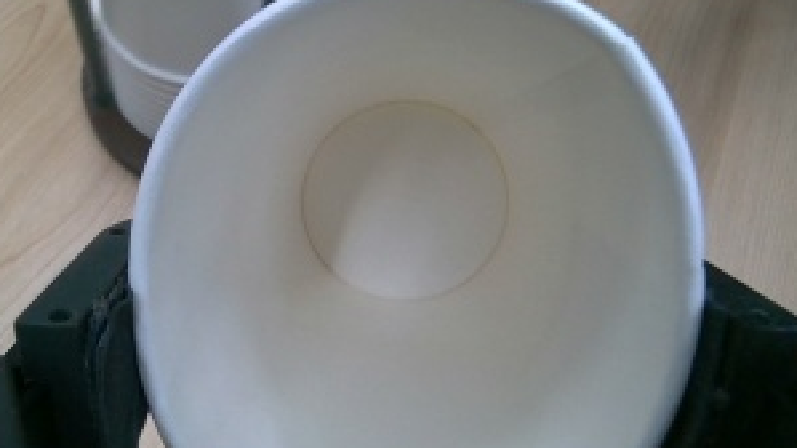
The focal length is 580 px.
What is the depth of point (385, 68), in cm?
9.7
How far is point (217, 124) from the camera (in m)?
0.081
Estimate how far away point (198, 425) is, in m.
0.083
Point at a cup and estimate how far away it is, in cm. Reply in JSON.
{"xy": [417, 254], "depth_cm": 13.9}
